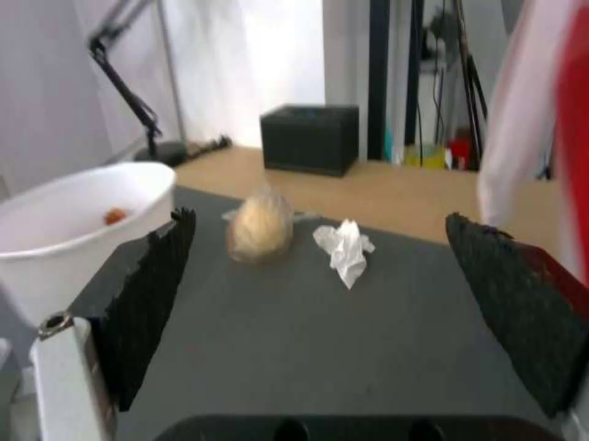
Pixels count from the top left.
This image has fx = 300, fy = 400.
> Report the depth value at the surface at (508, 294). Answer in m. Round it.
0.09
> What distance separates the surface at (329, 26) from the camera? Answer in m. Round it.
0.71
> How far is the surface at (508, 294) to the surface at (150, 25)? Answer in m. Round it.
1.11
> Give me the range from the camera to the surface at (435, 384). Answer in m. Round it.
0.26
> The surface at (66, 49) is how far from the camera? Answer in m. Round it.
1.06
> what depth is the surface at (276, 275) at
Answer in m. Round it.
0.39
> Can you estimate how far the surface at (435, 384) is from the surface at (66, 49)? Answer in m. Round it.
1.36
> Work out how far the surface at (150, 25) is from the camera's viewpoint. Answer in m. Round it.
0.94
